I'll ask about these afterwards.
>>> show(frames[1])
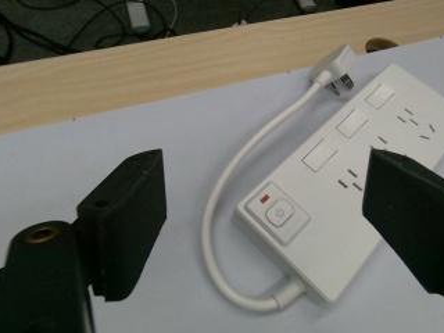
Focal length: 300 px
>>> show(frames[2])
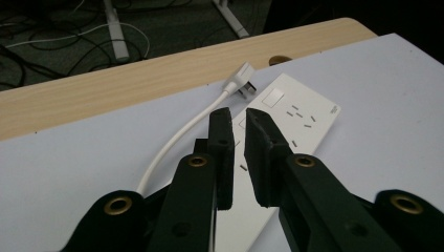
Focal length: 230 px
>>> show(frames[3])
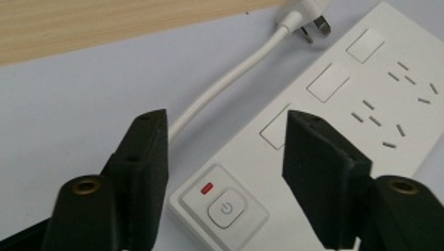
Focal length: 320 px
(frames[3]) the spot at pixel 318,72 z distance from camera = 19.8cm
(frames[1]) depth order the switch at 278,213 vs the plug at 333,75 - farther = The plug
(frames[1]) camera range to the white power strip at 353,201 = 20.4cm
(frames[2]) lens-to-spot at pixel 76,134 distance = 24.0cm
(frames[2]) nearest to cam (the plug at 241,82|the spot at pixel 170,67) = The plug at 241,82
